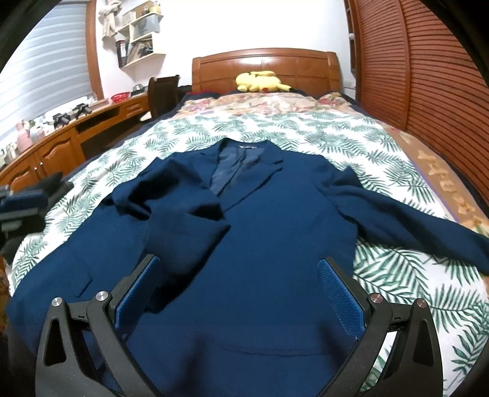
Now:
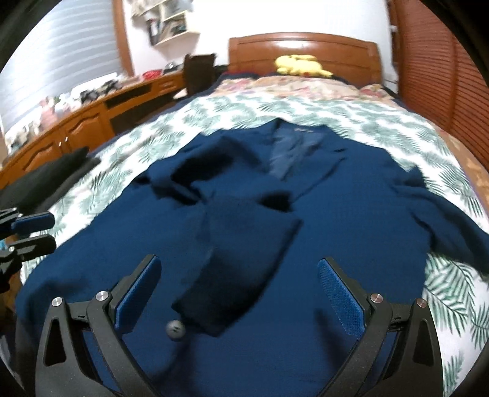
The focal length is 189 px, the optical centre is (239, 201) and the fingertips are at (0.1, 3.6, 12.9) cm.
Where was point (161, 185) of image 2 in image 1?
[122, 205]
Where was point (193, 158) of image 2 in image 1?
[144, 181]
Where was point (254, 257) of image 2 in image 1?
[184, 259]
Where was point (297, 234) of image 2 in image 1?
[223, 238]
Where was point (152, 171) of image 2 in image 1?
[115, 194]
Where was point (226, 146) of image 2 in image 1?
[173, 169]
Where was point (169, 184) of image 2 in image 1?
[127, 204]
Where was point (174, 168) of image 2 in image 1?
[130, 191]
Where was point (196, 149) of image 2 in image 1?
[148, 173]
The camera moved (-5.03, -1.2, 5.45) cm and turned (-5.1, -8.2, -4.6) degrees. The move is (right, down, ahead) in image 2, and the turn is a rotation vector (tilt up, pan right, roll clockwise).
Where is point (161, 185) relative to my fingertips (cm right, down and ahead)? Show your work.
Match in image 1: (122, 205)
Lens distortion: too large to triangulate
Depth by eye ~ 26.2 cm
Right of the camera ~ -11.5 cm
Down from the camera ~ -2.4 cm
From the fingertips = (right, down, depth) - fingertips = (-11.5, -2.4, 26.2) - (0.1, 3.6, 12.9) = (-11.6, -6.0, 13.3) cm
Between the fingers? no
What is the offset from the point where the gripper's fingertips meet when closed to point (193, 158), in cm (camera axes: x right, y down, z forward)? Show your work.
Match in image 1: (144, 181)
Lens distortion: too large to triangulate
Depth by eye ~ 27.6 cm
Right of the camera ~ -7.0 cm
Down from the camera ~ -6.6 cm
From the fingertips = (right, down, depth) - fingertips = (-7.0, -6.6, 27.6) - (0.1, 3.6, 12.9) = (-7.1, -10.2, 14.7) cm
Between the fingers? no
